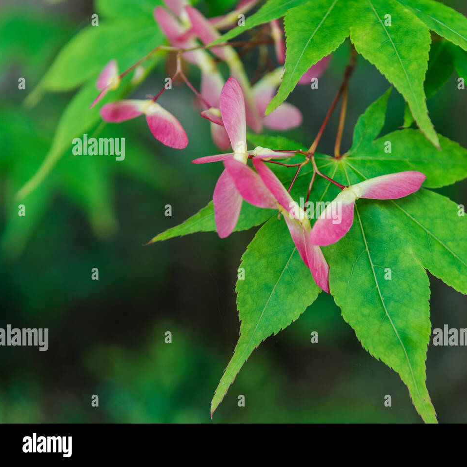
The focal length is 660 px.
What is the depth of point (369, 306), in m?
0.141
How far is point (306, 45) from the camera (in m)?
0.138
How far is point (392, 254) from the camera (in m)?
0.146
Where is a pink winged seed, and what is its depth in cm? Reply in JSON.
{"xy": [233, 112], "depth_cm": 14.0}
